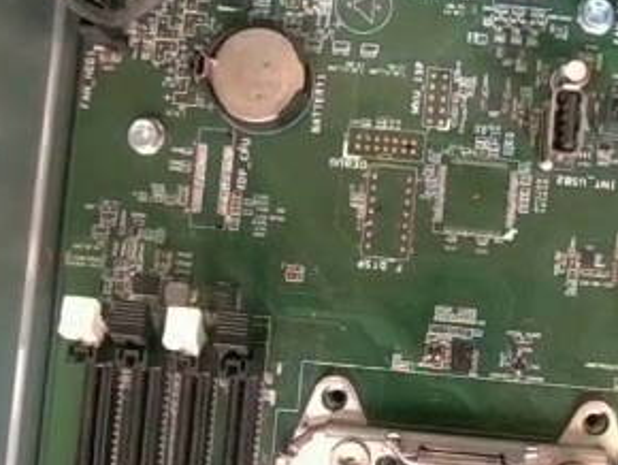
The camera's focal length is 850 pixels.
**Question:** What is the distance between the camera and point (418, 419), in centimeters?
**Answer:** 17.7 cm

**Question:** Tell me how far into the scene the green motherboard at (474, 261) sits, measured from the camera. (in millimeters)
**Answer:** 179 mm

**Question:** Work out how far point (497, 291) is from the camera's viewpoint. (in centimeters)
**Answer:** 17.8 cm

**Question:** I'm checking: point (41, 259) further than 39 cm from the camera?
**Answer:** no

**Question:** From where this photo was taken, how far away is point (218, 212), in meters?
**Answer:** 0.188 m

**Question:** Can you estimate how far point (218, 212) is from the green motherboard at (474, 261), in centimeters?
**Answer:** 5.6 cm

